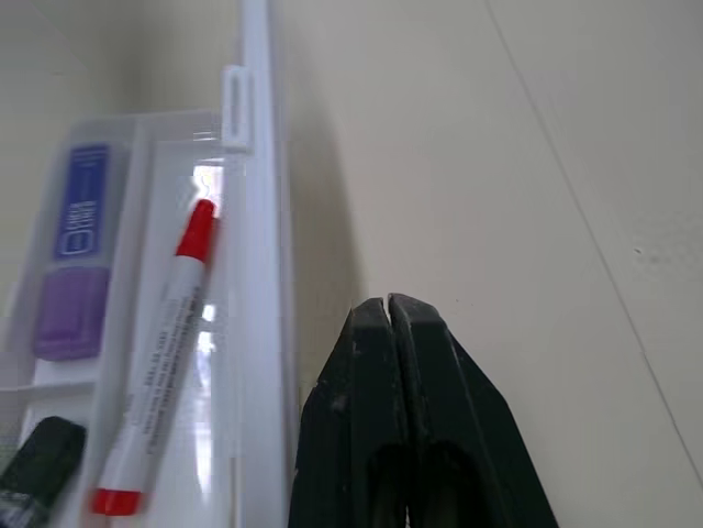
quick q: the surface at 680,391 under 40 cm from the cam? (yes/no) Yes
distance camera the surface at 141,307 17.6 cm
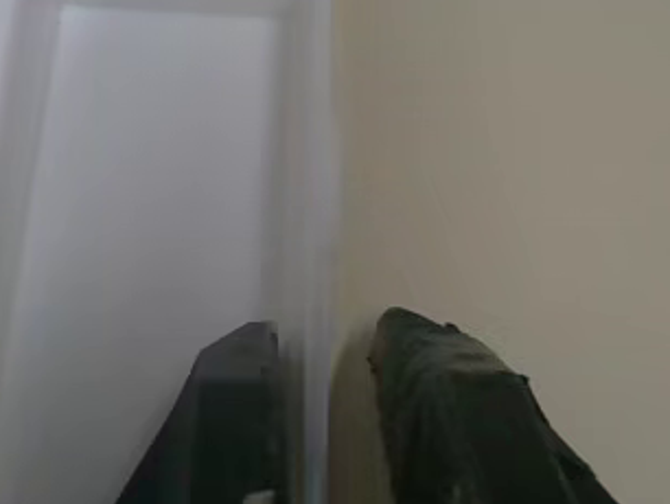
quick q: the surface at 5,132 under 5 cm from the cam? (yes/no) No
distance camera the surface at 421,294 10.1 cm
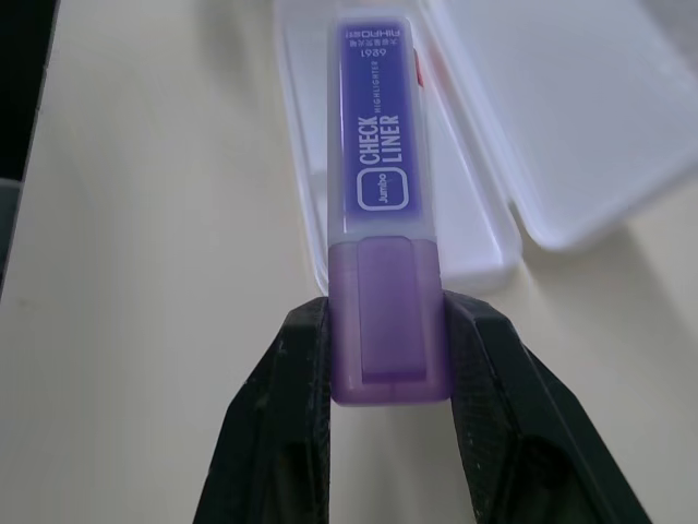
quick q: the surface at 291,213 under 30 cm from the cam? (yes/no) Yes
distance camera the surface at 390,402 8.6 cm
